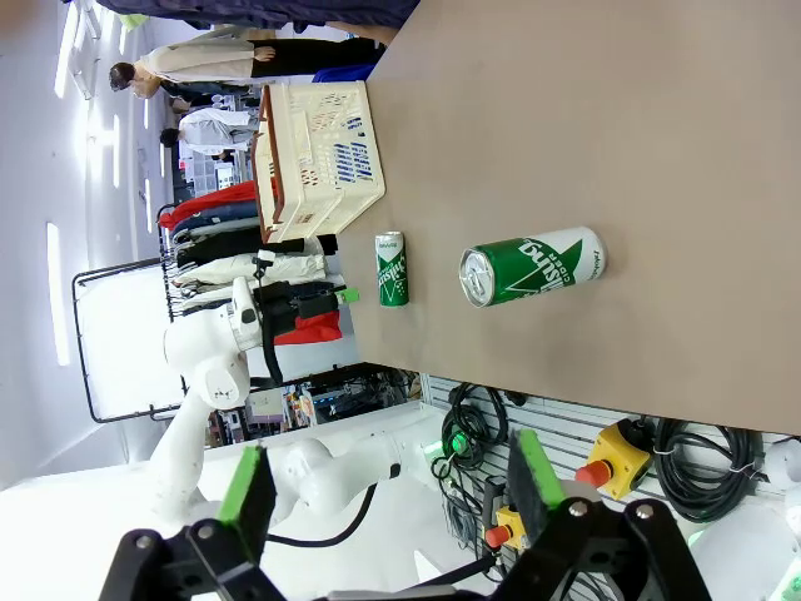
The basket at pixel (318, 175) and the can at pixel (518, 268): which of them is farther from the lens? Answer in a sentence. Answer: Of the basket at pixel (318, 175) and the can at pixel (518, 268), the one with the larger depth is the basket.
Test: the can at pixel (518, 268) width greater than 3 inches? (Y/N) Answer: N
